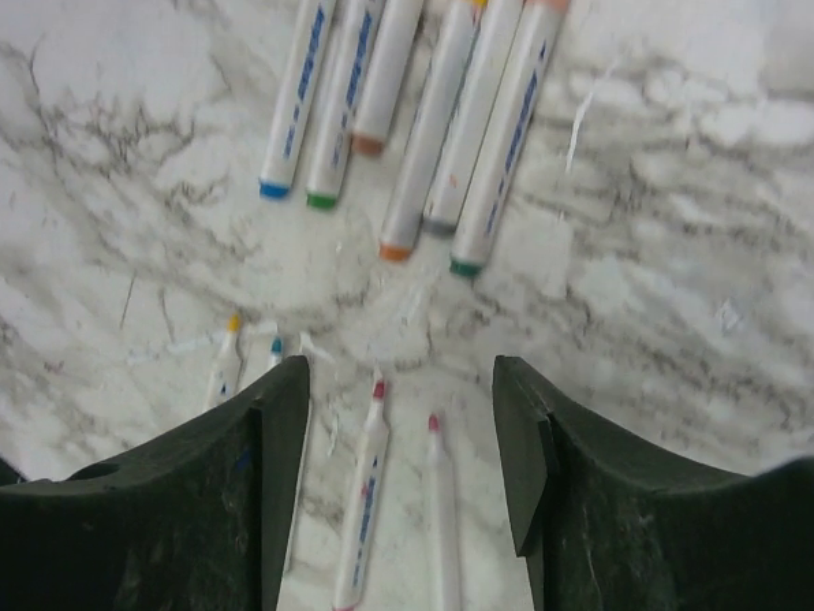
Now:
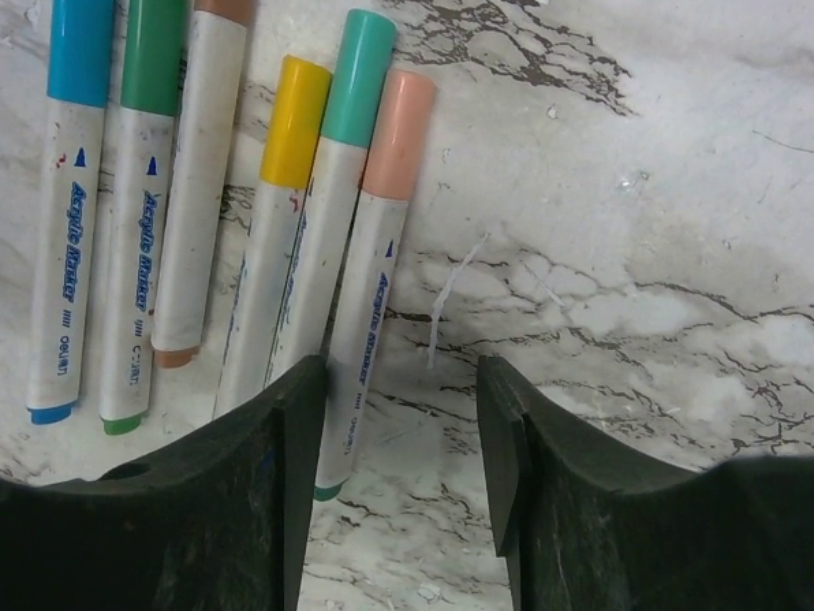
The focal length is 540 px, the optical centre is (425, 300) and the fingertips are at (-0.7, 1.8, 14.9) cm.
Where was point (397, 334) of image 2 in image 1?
[541, 139]
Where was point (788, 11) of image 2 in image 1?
out of view
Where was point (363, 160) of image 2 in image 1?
out of view
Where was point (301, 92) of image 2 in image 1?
out of view
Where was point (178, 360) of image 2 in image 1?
[369, 147]
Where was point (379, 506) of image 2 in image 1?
[508, 304]
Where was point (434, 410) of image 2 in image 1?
[567, 212]
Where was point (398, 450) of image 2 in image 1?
[530, 250]
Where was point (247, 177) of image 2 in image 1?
[439, 6]
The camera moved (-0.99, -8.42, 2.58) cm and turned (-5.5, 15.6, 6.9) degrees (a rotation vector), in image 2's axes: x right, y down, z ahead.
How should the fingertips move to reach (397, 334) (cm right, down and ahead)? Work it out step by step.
Match in image 1: (541, 139)
Lens distortion: small
With the camera's turn undone = (541, 139) rotated by (5.5, -15.6, -6.9) degrees = (370, 79)
Parallax in y = 79 - 334 = -255 px
Pixels from centre = 79 - 300 = -221 px
Depth = (focal length * move down - pixels from centre * move ahead) / parallax = (540 * (-8.42) - (-221) * 2.58) / (-255) = (-4546.8 - (-570.18)) / (-255) = -3976.62 / (-255) = 15.6 cm
Right of the camera = (x - centre x) * depth / focal length = (397 - 425) * 15.6 / 540 = -0.8 cm
Down from the camera = (y - centre y) * depth / focal length = (334 - 300) * 15.6 / 540 = 1.0 cm
Offset = (right, down, depth) - fingertips = (-0.8, 1.0, 15.6) - (-0.7, 1.8, 14.9) = (-0.1, -0.8, 0.7) cm
Is that point where the fingertips would close? maybe
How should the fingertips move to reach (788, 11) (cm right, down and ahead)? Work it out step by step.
Match in image 1: out of view, so can't triangulate
Depth ≈ 13.0 cm
Right of the camera ≈ 8.9 cm
Down from the camera ≈ -7.1 cm
Offset = (right, down, depth) - fingertips = (8.9, -7.1, 13.0) - (-0.7, 1.8, 14.9) = (9.6, -8.9, -1.9) cm
Is that point where the fingertips would close? no
